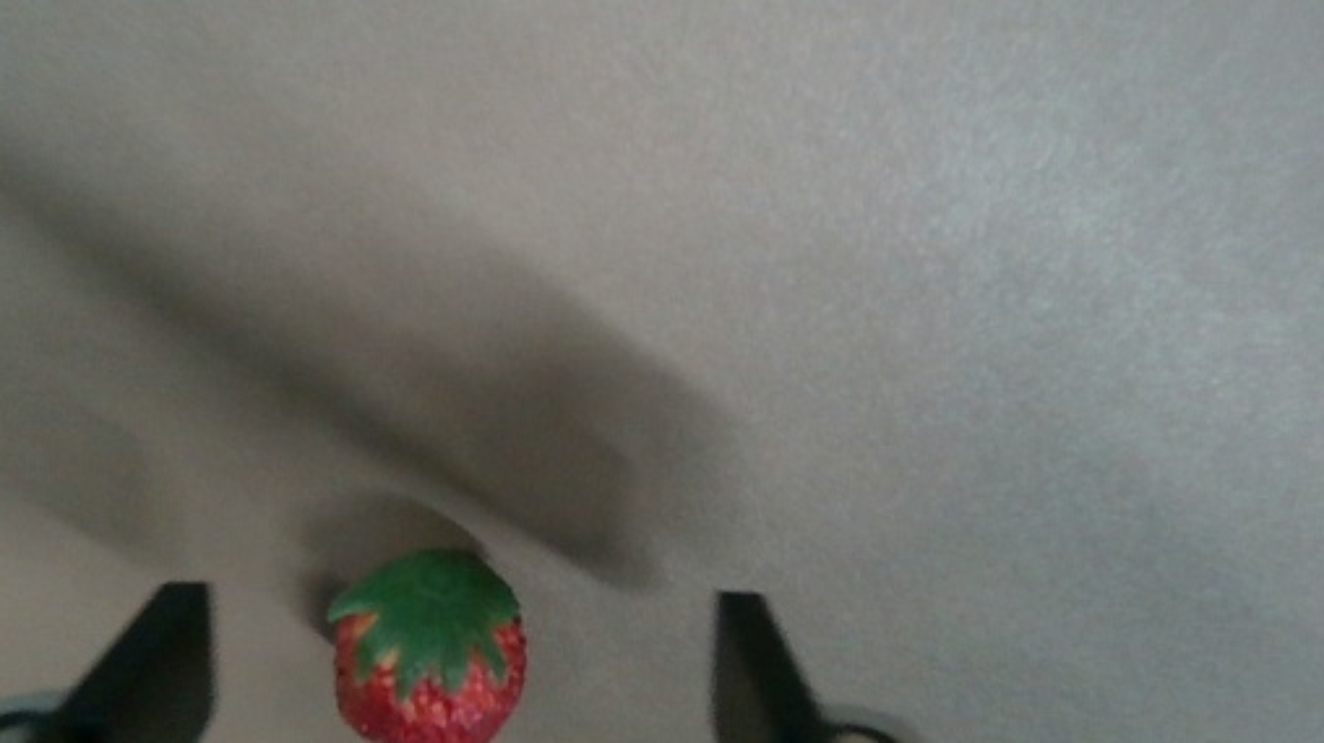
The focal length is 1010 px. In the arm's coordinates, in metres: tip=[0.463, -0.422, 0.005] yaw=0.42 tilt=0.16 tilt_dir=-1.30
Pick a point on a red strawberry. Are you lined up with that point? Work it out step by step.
Red strawberry: pixel (428, 634)
Going straight down, the gripper lands at: (463, 661)
Gap right in the picture: about -0.004 m
Gap up in the picture: about 0.011 m
Picture right, in the arm's axes = (cos(yaw), sin(yaw)) = (cos(0.42), sin(0.42)) = (0.913, 0.408)
Picture up, in the arm's axes = (-sin(yaw), cos(yaw)) = (-0.408, 0.913)
Move = gap right * picture right + gap up * picture up = -0.004 * (0.913, 0.408) + 0.011 * (-0.408, 0.913) = (-0.008, 0.008) m
Target = tip + move = (0.463, -0.422) + (-0.008, 0.008) = (0.455, -0.414) m
Length of the move = sqrt((-0.008)^2 + 0.008^2) = 0.011 m
Lined up (within 0.02 m)? 0.011 < 0.02, so yes
